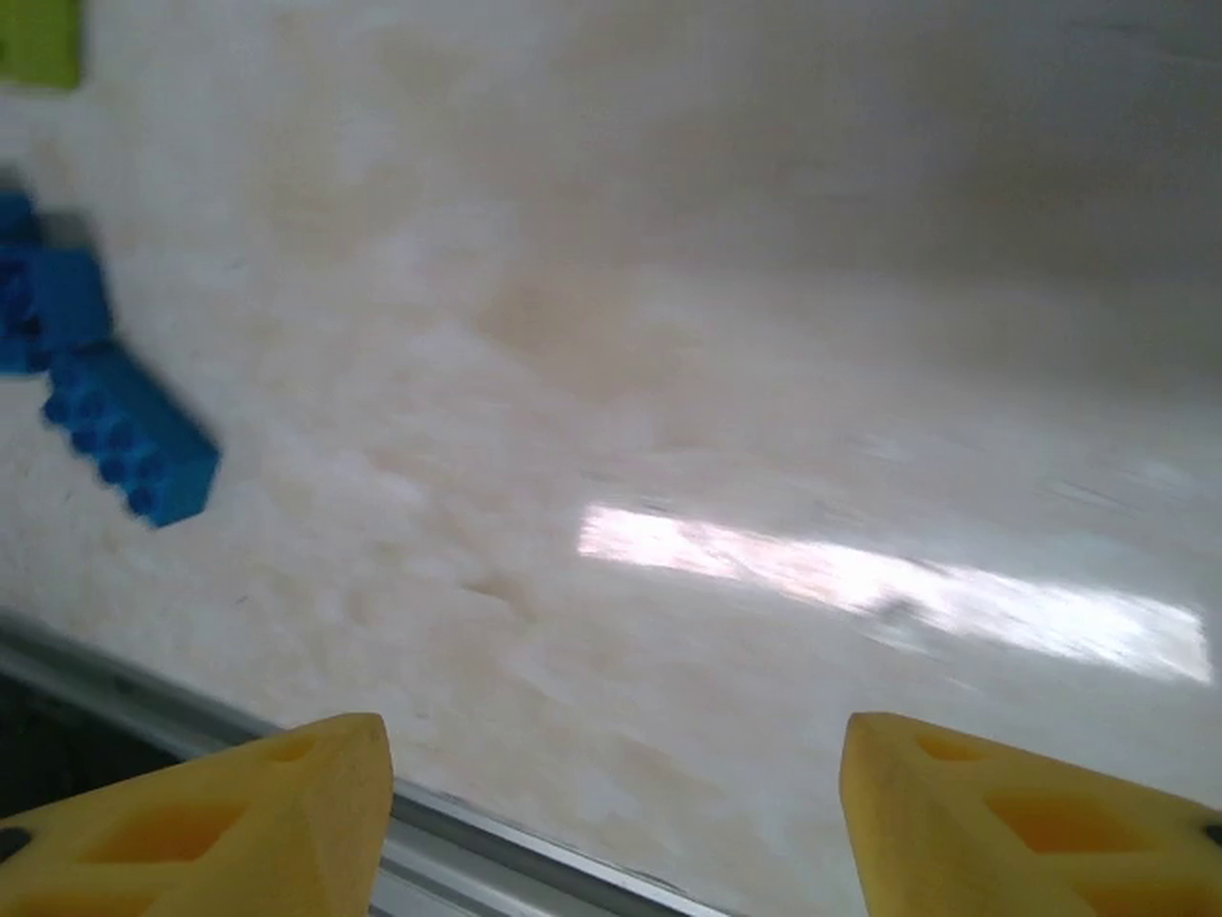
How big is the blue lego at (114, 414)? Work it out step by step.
Physical size ~ 6.9 cm
Opposite edges: (59, 354), (201, 509)
Size in the image = sqrt((201 - 59)**2 + (509 - 354)**2) = 210 px
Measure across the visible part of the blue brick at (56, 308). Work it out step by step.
Physical size ~ 3.4 cm
Opposite edges: (56, 249), (56, 350)
Size in the image = 350 - 249 = 101 px
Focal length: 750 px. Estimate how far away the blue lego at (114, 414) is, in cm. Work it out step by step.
Depth = focal length * physical size / size in the image = 750 * 6.9 / 210 = 24.6 cm
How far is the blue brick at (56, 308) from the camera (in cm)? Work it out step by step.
Depth = focal length * physical size / size in the image = 750 * 3.4 / 101 = 25.2 cm
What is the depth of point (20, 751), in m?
0.36
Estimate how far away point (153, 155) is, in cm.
23.3
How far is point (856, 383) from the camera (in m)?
0.16
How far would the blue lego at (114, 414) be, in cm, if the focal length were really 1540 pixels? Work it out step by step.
Depth = focal length * physical size / size in the image = 1540 * 6.9 / 210 = 50.6 cm
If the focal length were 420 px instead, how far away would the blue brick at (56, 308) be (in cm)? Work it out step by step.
Depth = focal length * physical size / size in the image = 420 * 3.4 / 101 = 14.1 cm
